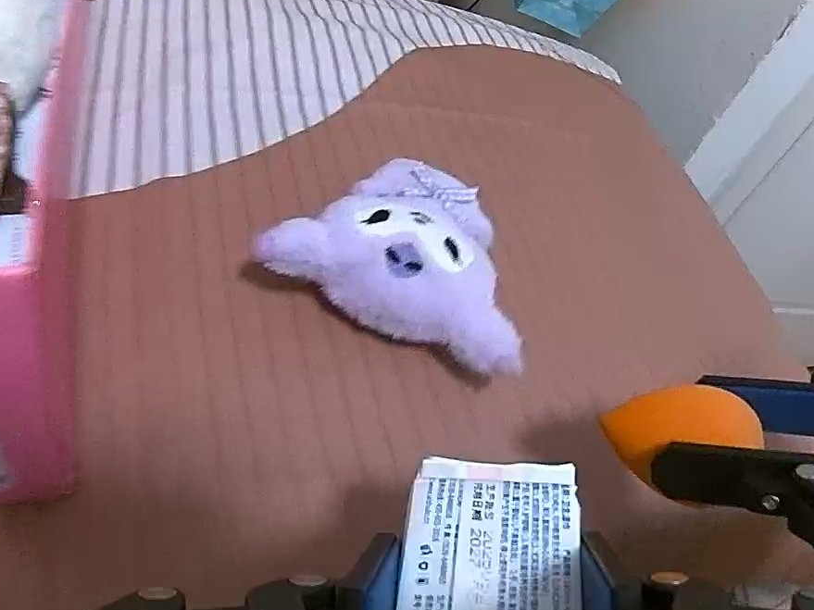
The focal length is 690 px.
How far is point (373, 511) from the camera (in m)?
0.237
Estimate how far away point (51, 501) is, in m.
0.190
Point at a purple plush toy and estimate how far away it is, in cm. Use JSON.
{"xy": [399, 253], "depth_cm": 26.2}
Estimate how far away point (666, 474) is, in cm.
20.7
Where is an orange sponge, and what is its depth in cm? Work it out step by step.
Location: (687, 412)
Edge pixels: (616, 450), (747, 405)
Size in pixels = sqrt((747 - 616)**2 + (450 - 405)**2) = 139 px
Real size ~ 4.6 cm
Depth = focal length * real size / size in pixels = 690 * 4.6 / 139 = 22.8 cm
